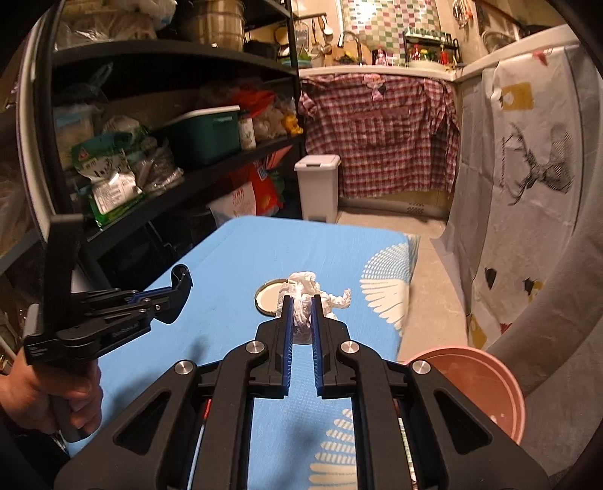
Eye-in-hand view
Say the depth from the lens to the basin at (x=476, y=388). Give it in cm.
24.9 cm

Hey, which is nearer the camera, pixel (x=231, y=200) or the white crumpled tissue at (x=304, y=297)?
the white crumpled tissue at (x=304, y=297)

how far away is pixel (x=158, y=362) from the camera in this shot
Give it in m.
0.260 m

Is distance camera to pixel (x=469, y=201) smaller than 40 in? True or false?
true

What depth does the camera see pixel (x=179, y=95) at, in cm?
74.8 cm

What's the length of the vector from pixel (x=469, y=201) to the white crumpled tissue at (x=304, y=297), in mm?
881 mm

